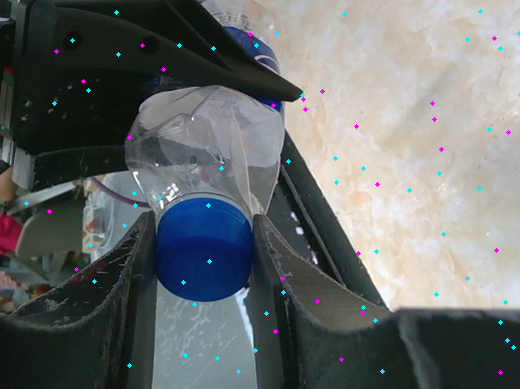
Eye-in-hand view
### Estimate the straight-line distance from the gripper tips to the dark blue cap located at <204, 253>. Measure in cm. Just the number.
2.3

